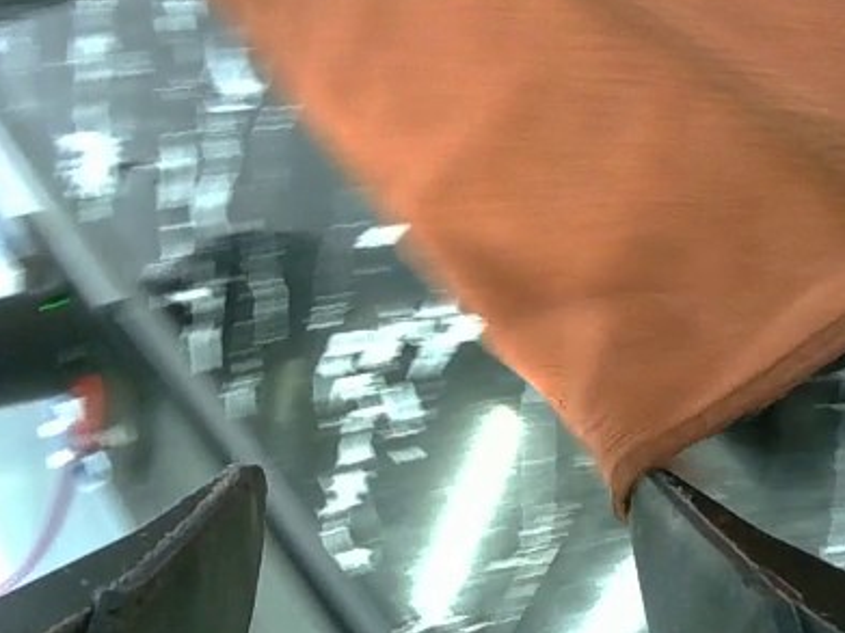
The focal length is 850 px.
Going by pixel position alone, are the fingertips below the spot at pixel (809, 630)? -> no
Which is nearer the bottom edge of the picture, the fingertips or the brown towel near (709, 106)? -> the fingertips
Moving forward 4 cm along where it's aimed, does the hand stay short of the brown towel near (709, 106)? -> yes
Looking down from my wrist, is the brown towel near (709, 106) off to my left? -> no
